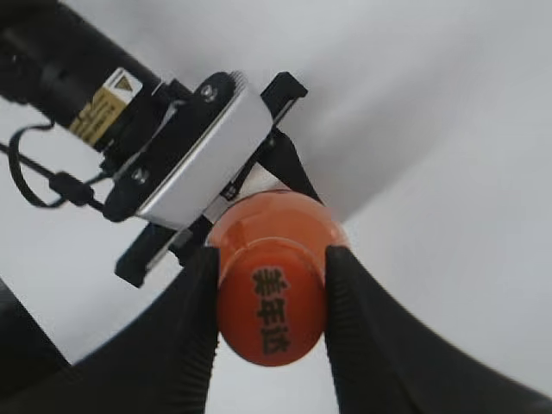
Report the depth value at pixel <228, 144>.
Answer: approx. 177mm
Report the depth value at the orange cap located at <272, 279>.
Answer: approx. 108mm
Report the depth value at pixel <237, 283>.
Answer: approx. 108mm
Report the depth value at pixel <37, 353>.
Answer: approx. 361mm
Report the depth value at pixel <72, 242>.
Answer: approx. 358mm
Report the depth value at pixel <171, 395>.
Answer: approx. 66mm
Find the distance between pixel <437, 234> and the camera.
Answer: approx. 345mm
